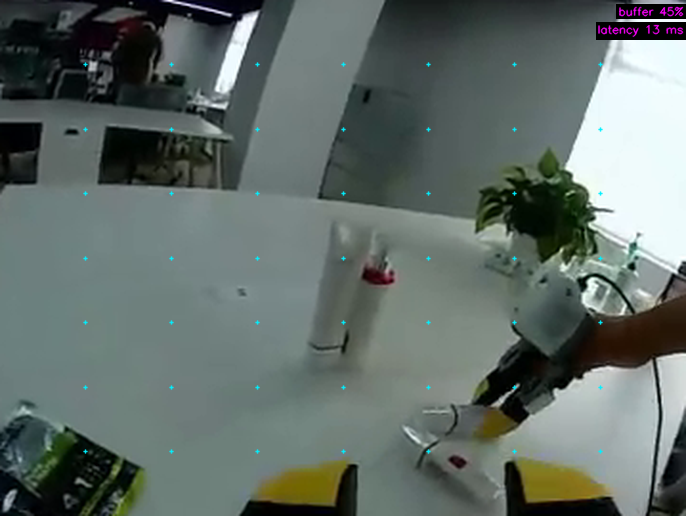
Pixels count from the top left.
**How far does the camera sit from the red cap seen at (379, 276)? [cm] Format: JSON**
{"estimate_cm": 45.7}

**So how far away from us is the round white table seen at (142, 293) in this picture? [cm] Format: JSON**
{"estimate_cm": 51.8}

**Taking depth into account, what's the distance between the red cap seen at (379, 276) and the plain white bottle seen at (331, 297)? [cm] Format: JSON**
{"estimate_cm": 6.1}

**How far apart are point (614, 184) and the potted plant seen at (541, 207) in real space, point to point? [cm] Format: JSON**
{"estimate_cm": 160.2}

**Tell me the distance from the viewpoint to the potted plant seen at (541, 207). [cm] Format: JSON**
{"estimate_cm": 100.6}

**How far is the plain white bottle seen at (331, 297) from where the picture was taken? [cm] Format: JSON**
{"estimate_cm": 43.7}

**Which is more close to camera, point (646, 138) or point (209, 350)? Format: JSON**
{"estimate": "point (209, 350)"}

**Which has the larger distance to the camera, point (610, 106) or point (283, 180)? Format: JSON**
{"estimate": "point (283, 180)"}

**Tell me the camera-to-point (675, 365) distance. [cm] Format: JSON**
{"estimate_cm": 74.8}

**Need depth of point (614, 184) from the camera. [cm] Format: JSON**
{"estimate_cm": 208.7}

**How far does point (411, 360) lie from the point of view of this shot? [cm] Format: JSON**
{"estimate_cm": 53.8}

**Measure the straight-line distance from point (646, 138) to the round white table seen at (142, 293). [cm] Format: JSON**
{"estimate_cm": 266.3}

